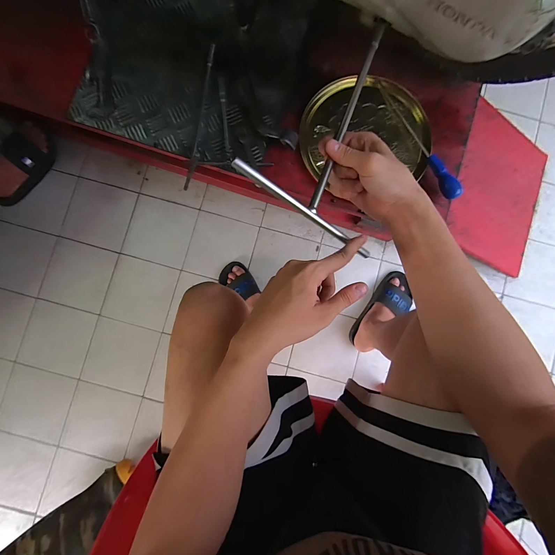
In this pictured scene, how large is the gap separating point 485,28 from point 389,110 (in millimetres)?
274

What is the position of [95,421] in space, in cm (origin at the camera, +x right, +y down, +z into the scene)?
(-54.5, 43.0, 82.6)

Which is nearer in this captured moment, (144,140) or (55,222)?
(144,140)

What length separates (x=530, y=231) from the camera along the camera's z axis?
900 mm

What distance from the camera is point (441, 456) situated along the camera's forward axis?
0.319 metres

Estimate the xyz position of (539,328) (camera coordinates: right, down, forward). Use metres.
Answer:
(0.830, 0.163, 0.875)

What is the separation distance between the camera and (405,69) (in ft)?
1.915

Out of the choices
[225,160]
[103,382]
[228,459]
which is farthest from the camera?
[103,382]

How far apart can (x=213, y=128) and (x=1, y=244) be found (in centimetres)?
87.8

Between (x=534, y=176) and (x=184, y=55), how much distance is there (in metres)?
1.079

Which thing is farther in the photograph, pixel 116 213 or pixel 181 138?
pixel 116 213

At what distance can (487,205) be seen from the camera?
2.698 feet

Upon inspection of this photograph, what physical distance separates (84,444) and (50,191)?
78.9 centimetres

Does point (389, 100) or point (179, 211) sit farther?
point (179, 211)

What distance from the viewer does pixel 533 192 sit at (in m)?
0.892

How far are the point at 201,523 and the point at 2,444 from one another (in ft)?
3.283

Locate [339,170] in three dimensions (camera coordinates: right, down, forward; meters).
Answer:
(0.073, -0.126, 0.324)

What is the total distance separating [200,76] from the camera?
0.569 m

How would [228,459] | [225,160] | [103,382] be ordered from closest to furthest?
[228,459] < [225,160] < [103,382]

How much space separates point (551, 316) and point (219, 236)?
3.498ft

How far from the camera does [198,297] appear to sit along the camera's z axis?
34.2cm

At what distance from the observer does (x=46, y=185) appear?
2.920 feet

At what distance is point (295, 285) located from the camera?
28.1cm
